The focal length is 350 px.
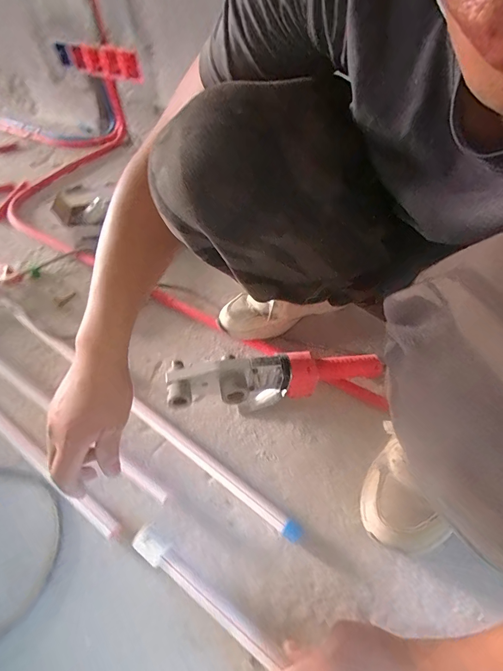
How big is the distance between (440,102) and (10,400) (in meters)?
0.694

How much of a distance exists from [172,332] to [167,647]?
47.2 centimetres

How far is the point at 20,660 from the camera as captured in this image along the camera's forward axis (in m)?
0.369

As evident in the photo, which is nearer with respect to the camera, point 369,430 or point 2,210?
point 369,430

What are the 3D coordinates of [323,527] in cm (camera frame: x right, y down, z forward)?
(9.3, 24.9, 45.2)

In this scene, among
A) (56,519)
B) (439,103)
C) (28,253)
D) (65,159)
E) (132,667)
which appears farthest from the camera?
(65,159)

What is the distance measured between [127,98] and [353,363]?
126.5 cm

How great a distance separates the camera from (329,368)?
0.574 m

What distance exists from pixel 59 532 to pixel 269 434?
30.8cm

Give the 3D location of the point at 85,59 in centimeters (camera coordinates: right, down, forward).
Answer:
(-59.6, -98.9, 125.3)

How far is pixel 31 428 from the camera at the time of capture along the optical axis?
557 mm

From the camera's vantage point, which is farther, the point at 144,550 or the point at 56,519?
the point at 56,519

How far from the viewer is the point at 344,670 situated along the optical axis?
298 millimetres

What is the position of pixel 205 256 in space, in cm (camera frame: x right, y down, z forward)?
(-4.3, -7.4, 32.4)

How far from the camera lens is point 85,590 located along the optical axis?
41.0cm

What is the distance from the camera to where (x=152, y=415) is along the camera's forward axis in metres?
0.525

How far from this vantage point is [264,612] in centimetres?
39.0

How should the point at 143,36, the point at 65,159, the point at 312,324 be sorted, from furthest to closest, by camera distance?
the point at 65,159
the point at 143,36
the point at 312,324

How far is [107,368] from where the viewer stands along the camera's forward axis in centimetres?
37.3

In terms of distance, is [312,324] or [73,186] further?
[73,186]

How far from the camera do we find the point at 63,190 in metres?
1.073

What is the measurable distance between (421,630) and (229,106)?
1.765 feet

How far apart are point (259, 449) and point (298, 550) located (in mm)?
140
